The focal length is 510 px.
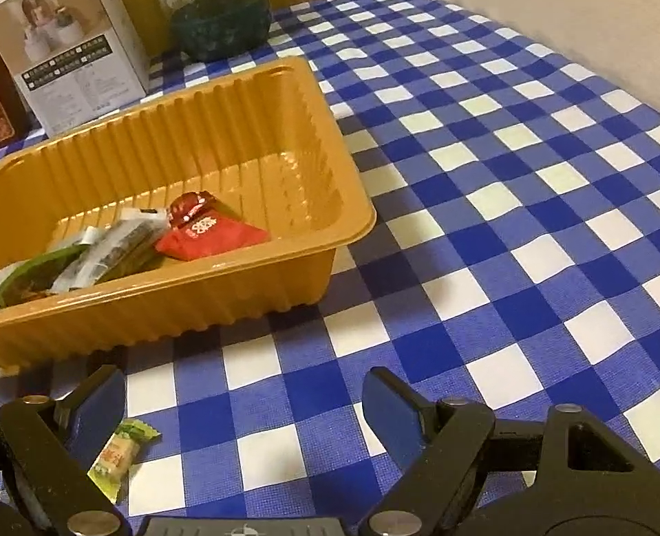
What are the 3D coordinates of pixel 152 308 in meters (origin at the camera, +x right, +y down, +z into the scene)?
(-0.087, 0.021, 0.243)

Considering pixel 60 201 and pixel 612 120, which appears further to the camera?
pixel 60 201

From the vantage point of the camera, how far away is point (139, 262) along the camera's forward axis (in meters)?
0.310

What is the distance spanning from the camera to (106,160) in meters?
0.372

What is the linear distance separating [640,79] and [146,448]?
440 millimetres

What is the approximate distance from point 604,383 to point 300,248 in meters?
0.151

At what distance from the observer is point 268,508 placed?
196mm

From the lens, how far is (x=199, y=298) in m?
0.244

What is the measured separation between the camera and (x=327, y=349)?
9.89 inches

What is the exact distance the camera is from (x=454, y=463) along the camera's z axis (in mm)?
75

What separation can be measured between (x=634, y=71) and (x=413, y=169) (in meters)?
0.222

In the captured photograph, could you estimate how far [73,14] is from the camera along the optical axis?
0.450m

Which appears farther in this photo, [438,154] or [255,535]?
[438,154]

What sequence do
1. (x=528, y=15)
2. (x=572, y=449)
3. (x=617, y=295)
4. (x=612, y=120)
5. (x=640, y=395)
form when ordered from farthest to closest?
(x=528, y=15), (x=612, y=120), (x=617, y=295), (x=640, y=395), (x=572, y=449)

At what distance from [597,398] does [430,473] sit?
169 mm

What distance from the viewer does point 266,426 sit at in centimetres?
22.5

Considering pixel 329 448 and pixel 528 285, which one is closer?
pixel 329 448

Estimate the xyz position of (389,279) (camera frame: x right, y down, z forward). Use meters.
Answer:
(0.032, 0.006, 0.278)

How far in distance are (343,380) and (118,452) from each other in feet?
0.361

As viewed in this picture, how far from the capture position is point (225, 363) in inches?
10.06

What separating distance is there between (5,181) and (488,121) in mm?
387

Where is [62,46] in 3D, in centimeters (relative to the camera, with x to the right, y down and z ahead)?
(-28.4, -24.5, 47.0)

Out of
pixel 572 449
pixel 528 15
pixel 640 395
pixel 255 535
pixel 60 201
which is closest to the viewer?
pixel 255 535
